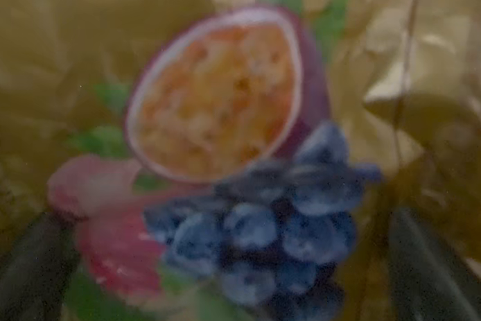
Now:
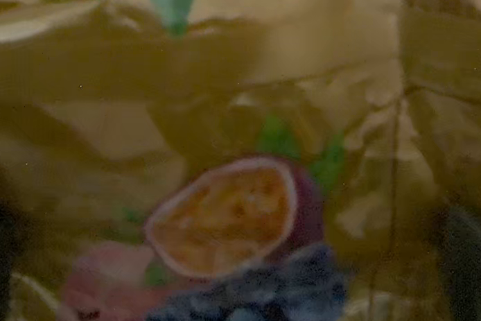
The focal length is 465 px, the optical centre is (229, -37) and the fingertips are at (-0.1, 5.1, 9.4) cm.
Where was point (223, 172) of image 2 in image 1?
[220, 26]
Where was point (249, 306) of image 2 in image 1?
[255, 201]
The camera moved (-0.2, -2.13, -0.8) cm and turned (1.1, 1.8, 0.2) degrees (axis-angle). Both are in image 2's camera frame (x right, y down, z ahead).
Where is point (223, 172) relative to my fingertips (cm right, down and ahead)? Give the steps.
Same point in image 1: (220, 26)
Lens distortion: small
Without the rotation = (220, 26) rotated by (-1.1, -1.8, -0.2) degrees = (206, 35)
Shift in y = 35 − 172 = -137 px
Pixels from centre = 35 − (-37) = 72 px
Depth = (focal length × move down − pixels from centre × move ahead) / shift = (465 × (-2.13) − 72 × (-0.8)) / (-137) = (-990.45 − (-57.6)) / (-137) = -932.85 / (-137) = 6.8 cm
Right of the camera ≈ -0.1 cm
Down from the camera ≈ 2.9 cm
Offset = (right, down, depth) − fingertips = (-0.1, 2.9, 6.8) − (-0.1, 5.1, 9.4) = (0.0, -2.2, -2.6) cm
If I closed now, would that point be between the fingertips? no
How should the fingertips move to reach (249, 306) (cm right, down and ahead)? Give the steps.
Same point in image 1: (255, 201)
Lens distortion: small
Without the rotation = (255, 201) rotated by (-1.1, -1.8, -0.2) degrees = (241, 212)
Shift in y = 212 − 306 = -94 px
Pixels from centre = 212 − (-37) = 249 px
Depth = (focal length × move down − pixels from centre × move ahead) / shift = (465 × (-2.13) − 249 × (-0.8)) / (-94) = (-990.45 − (-199.2)) / (-94) = -791.25 / (-94) = 8.4 cm
Right of the camera ≈ 0.4 cm
Down from the camera ≈ 5.8 cm
Offset = (right, down, depth) − fingertips = (0.4, 5.8, 8.4) − (-0.1, 5.1, 9.4) = (0.5, 0.7, -1.0) cm
If I closed now, would that point be between the fingertips? yes
